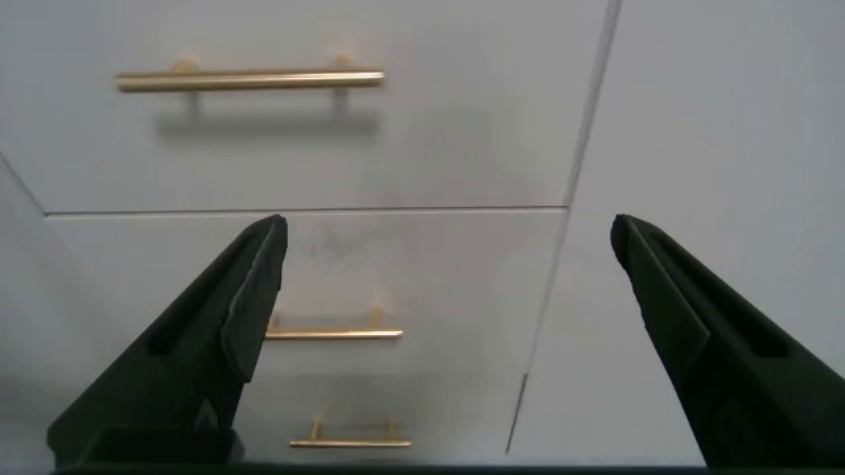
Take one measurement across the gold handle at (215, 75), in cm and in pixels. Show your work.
Real size ≈ 14.2 cm
Endpoints: (116, 75), (384, 75)
Size in pixels = 384 − 116 = 268 px
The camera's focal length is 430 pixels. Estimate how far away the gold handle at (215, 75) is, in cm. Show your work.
Distance from the camera = focal length × real size / size in pixels = 430 × 14.2 / 268 = 22.8 cm
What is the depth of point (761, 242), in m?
0.346
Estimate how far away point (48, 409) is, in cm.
55.1
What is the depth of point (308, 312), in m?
0.396
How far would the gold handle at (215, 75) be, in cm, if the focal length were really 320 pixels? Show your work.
Distance from the camera = focal length × real size / size in pixels = 320 × 14.2 / 268 = 17.0 cm
